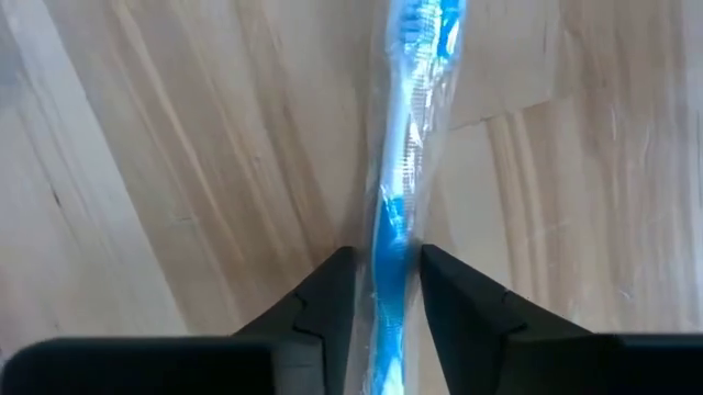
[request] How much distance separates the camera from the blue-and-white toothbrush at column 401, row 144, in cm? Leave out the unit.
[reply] 8.8
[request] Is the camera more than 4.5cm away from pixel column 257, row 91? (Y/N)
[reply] Y.
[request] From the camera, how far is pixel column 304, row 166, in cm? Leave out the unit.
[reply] 9.4
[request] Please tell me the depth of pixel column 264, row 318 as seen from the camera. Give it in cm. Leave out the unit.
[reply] 6.3
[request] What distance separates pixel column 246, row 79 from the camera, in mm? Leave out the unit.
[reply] 89
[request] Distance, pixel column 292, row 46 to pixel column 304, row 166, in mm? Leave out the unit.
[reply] 30
